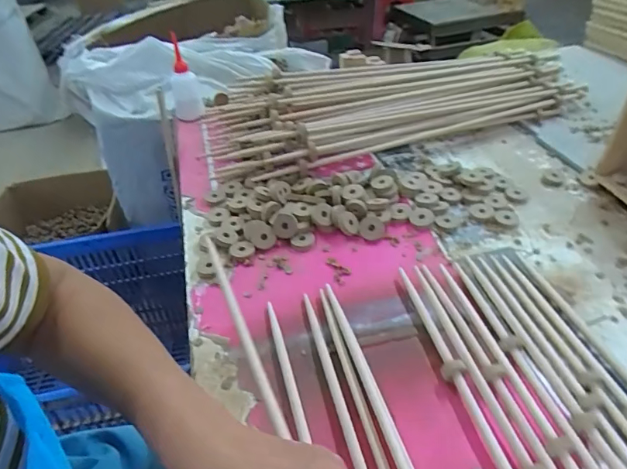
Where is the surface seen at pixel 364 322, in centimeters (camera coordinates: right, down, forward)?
(6.0, 10.3, 52.2)

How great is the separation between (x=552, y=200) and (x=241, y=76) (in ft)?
2.40

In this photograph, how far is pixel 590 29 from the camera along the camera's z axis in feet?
3.58

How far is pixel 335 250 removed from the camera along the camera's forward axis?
0.63m

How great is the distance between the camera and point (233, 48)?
1.11m

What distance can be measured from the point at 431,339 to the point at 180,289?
0.87 metres

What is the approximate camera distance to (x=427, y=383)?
1.503ft

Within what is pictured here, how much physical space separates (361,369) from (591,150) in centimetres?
63.2

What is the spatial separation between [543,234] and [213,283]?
1.519 ft

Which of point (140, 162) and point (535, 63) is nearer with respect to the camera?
point (535, 63)

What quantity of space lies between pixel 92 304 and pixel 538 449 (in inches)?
15.92

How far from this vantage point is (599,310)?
20.54 inches

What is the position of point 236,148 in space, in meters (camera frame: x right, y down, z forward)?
(-0.147, -0.166, 0.856)

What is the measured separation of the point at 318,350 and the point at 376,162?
43.1 cm

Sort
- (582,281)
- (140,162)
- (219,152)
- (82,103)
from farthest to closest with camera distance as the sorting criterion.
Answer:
(82,103)
(140,162)
(219,152)
(582,281)

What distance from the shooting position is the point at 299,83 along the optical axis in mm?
902

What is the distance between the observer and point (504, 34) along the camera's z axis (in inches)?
83.48

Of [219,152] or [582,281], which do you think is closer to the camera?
[582,281]

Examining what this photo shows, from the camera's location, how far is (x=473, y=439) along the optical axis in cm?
41.3

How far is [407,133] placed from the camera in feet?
2.65

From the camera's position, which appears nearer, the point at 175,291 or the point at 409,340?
the point at 409,340

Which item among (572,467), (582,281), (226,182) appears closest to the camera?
(572,467)

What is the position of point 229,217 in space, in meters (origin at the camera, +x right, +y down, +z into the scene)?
(-0.131, -0.027, 0.690)
